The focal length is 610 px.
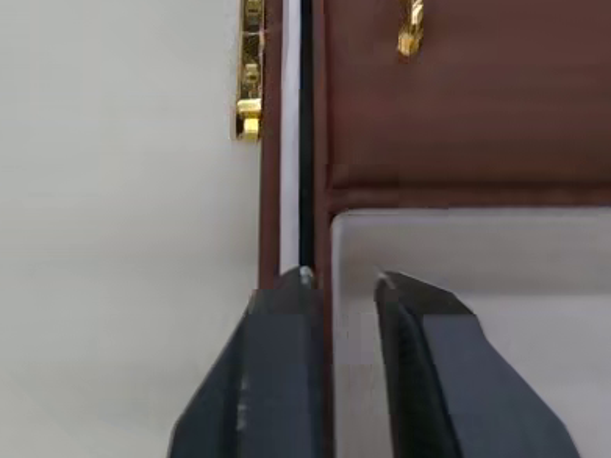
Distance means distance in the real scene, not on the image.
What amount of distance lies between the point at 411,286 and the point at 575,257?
39mm

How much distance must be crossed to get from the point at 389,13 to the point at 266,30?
28 mm

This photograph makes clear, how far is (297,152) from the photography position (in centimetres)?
11.2

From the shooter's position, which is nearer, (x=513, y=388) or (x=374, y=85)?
(x=513, y=388)

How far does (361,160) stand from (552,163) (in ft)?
0.111

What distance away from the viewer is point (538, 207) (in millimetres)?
107

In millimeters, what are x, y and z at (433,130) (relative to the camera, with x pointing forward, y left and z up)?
(110, -23, 18)

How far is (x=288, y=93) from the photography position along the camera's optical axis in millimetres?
117

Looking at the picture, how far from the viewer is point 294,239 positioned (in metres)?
0.108

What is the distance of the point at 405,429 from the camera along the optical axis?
2.90 inches

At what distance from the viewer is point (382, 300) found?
92mm

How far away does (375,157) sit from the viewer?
109 mm

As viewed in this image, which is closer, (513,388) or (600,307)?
(513,388)

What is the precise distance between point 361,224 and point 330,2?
46 mm

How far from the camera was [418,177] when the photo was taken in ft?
0.355

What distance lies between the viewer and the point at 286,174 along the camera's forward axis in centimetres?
11.2

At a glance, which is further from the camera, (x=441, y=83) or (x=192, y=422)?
(x=441, y=83)

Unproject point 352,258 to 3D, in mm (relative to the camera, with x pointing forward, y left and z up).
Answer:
(107, -8, -5)

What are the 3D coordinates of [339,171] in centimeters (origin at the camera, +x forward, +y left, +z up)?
(10.9, -0.6, 1.0)

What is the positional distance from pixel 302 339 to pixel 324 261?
1.39 inches
